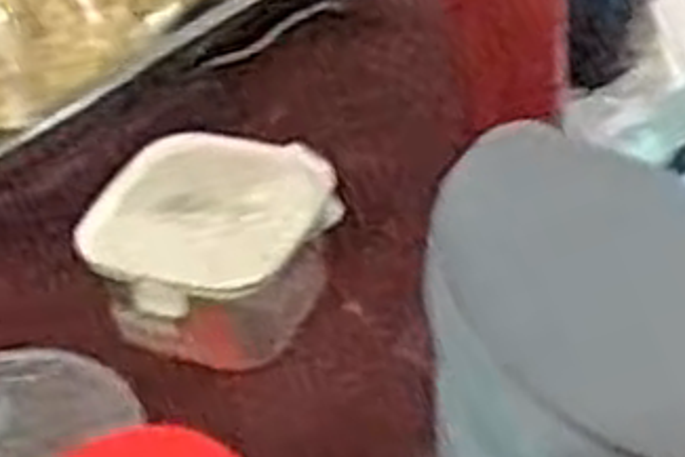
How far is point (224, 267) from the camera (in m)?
0.78
